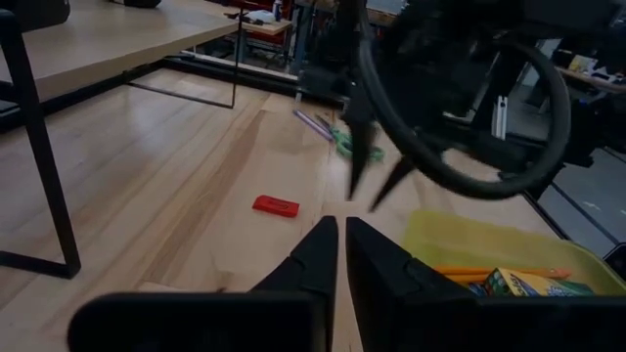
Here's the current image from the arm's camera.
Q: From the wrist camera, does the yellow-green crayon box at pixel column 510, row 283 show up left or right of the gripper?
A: right
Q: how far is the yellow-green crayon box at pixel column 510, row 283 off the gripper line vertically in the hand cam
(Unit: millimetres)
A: down: 136mm
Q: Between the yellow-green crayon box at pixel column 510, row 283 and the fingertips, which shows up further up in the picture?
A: the fingertips
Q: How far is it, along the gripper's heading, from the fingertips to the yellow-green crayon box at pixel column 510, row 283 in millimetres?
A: 147mm
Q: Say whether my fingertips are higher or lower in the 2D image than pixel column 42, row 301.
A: higher
